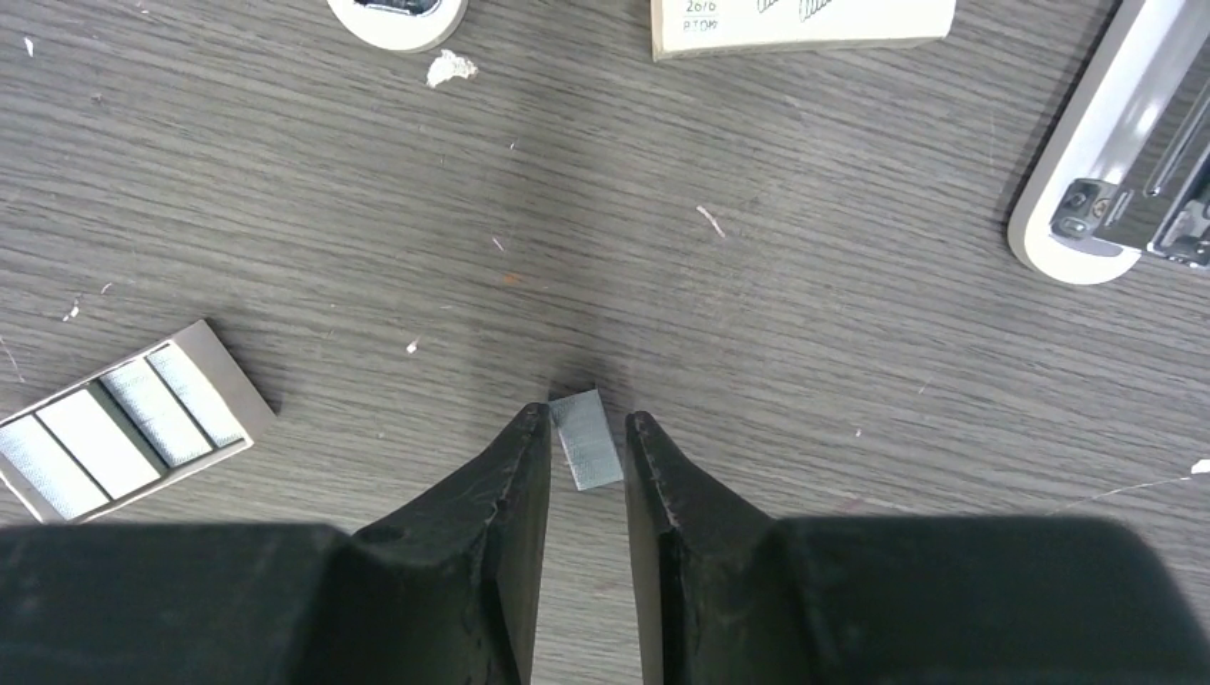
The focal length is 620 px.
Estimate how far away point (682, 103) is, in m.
0.131
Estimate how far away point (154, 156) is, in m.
0.130
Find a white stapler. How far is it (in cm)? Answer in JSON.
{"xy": [1127, 159], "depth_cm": 12.9}
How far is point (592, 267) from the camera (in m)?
0.143
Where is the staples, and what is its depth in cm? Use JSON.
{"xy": [585, 441], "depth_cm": 15.5}
